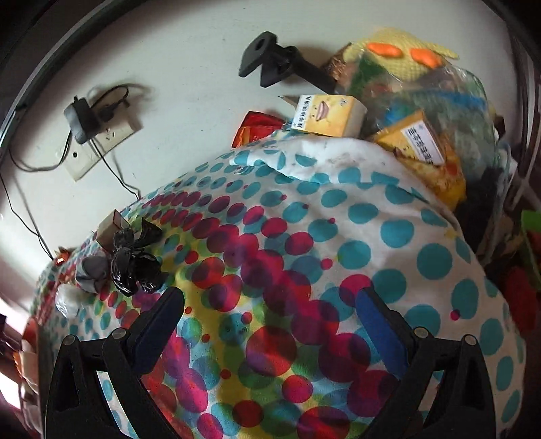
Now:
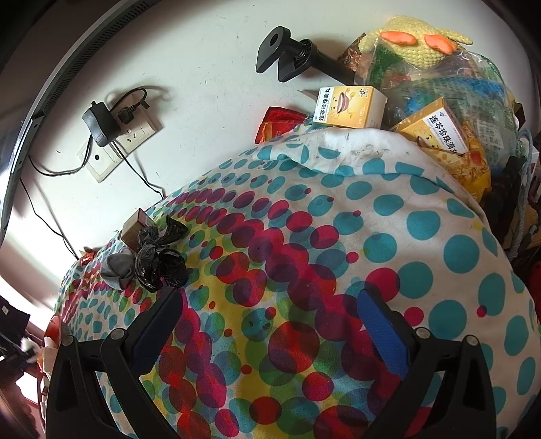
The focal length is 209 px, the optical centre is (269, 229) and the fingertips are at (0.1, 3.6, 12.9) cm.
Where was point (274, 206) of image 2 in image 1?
[249, 212]
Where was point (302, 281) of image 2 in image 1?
[277, 287]
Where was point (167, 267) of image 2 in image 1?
[143, 271]
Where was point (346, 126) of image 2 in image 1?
[324, 135]
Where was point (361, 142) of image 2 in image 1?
[338, 151]
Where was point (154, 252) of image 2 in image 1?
[129, 255]
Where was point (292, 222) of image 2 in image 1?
[267, 228]
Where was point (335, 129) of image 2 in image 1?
[313, 136]
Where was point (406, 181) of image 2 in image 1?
[381, 191]
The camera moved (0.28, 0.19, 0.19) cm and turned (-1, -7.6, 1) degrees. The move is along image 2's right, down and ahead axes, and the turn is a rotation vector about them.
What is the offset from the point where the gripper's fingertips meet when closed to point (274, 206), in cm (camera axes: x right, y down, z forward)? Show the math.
Match in image 1: (249, 212)
Lens distortion: small
With the camera's turn undone = (249, 212) rotated by (1, 7.6, -1) degrees = (276, 209)
Shift in y = 209 - 206 = 3 px, too small to triangulate
Estimated depth ≈ 20.9 cm
Right of the camera = (x - centre x) · depth / focal length = (274 - 269) · 20.9 / 209 = 0.5 cm
Down from the camera = (y - centre y) · depth / focal length = (206 - 229) · 20.9 / 209 = -2.3 cm
From the fingertips = (right, down, depth) - fingertips = (0.5, -2.3, 20.9) - (0.1, 3.6, 12.9) = (0.4, -5.9, 8.0) cm
If I closed now, would that point be between the fingertips? no
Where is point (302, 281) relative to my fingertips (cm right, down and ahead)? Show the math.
Match in image 1: (277, 287)
Lens distortion: small
With the camera's turn undone = (277, 287) rotated by (1, 7.6, -1) degrees = (306, 283)
Shift in x = 306 - 302 = 4 px, too small to triangulate
Estimated depth ≈ 14.2 cm
Right of the camera ≈ 2.3 cm
Down from the camera ≈ 3.7 cm
From the fingertips = (right, down, depth) - fingertips = (2.3, 3.7, 14.2) - (0.1, 3.6, 12.9) = (2.2, 0.1, 1.3) cm
If I closed now, would that point be between the fingertips? maybe
